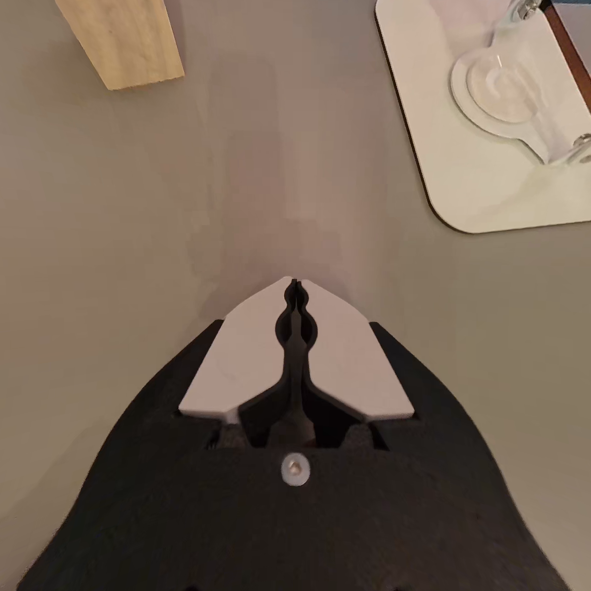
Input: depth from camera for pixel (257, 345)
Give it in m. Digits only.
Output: 0.085
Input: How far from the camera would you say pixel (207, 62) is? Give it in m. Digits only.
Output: 0.177
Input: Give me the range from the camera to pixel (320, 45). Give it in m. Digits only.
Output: 0.194
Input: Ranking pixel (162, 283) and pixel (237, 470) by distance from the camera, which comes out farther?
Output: pixel (162, 283)
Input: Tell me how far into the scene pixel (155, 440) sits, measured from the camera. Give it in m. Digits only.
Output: 0.059
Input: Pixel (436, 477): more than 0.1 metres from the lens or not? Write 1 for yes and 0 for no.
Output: 0
